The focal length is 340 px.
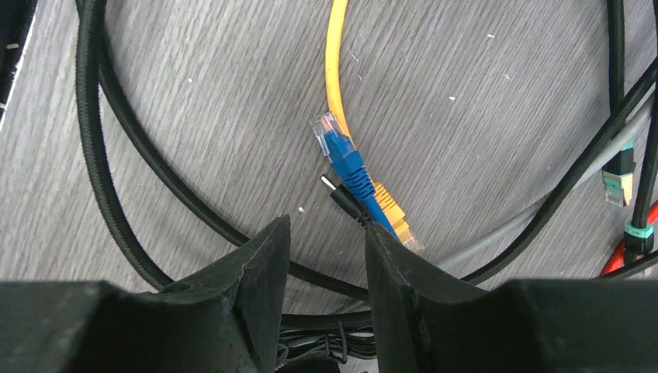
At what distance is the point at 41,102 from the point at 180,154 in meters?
0.055

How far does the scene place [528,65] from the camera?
17.4cm

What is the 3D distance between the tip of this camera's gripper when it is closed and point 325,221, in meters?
0.026

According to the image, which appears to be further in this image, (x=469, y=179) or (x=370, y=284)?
(x=469, y=179)

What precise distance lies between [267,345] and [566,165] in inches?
7.75

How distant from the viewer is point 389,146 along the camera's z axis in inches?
6.73

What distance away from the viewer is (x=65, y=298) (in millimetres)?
33

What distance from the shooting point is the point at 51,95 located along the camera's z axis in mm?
134

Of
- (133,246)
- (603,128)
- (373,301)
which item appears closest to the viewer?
(373,301)

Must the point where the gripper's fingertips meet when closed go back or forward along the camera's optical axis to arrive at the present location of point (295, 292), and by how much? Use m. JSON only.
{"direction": "forward", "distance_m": 0.035}

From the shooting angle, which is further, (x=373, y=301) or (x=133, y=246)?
(x=133, y=246)

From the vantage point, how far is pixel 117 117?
0.138m

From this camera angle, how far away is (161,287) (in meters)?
0.136

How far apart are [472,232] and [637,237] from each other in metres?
0.104

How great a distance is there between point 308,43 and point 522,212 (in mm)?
150

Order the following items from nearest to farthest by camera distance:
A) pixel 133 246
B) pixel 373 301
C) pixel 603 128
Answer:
pixel 373 301 < pixel 133 246 < pixel 603 128

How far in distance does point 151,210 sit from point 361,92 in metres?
0.113

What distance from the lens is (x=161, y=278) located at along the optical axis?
13.6 centimetres

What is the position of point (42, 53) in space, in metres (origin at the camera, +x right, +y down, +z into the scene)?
(-0.113, -0.052, 0.130)

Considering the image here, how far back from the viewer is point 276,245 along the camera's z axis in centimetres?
11.3

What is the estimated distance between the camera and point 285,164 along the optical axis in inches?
6.40

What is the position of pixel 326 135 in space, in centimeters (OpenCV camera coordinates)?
(-0.2, -2.4, 15.4)

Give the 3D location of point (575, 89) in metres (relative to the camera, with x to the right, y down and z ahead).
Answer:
(0.136, -0.054, 0.184)

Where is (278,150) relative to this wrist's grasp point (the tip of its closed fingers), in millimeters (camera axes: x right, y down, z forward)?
(-22, -35, 10)

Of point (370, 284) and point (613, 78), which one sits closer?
point (370, 284)

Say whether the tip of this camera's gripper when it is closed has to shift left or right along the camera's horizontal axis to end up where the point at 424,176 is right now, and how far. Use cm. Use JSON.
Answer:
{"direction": "right", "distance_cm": 5.3}

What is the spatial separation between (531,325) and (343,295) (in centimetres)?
16.7
